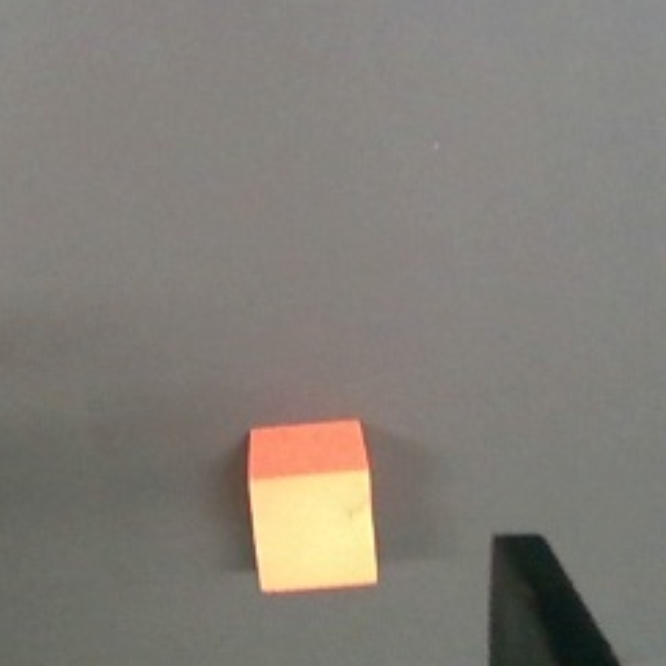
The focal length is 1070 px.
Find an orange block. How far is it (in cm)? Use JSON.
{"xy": [309, 474], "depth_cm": 53.8}
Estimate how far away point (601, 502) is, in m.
0.591
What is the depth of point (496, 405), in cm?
58.2
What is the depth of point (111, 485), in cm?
59.9
